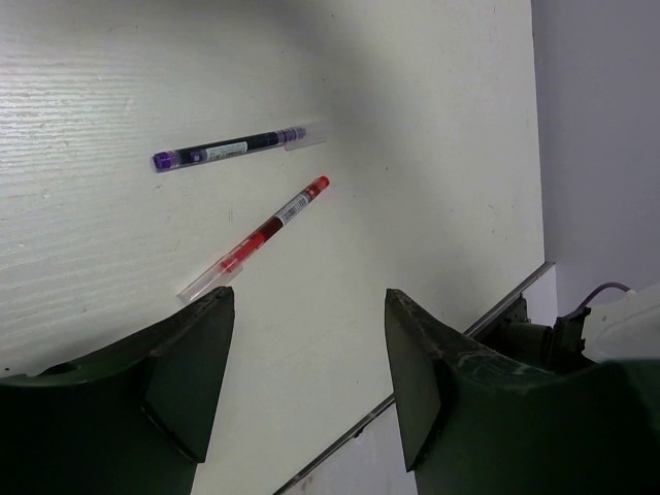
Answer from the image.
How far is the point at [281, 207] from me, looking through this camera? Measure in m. Somewhere near 0.289 meters.
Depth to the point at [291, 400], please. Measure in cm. 30.1 centimeters or so.
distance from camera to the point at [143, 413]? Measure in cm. It's about 7.7 centimeters away.
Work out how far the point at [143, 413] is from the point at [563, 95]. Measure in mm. They're about 814 millimeters apart.
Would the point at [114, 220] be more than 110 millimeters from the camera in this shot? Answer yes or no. yes
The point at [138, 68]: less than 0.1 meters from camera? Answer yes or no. no
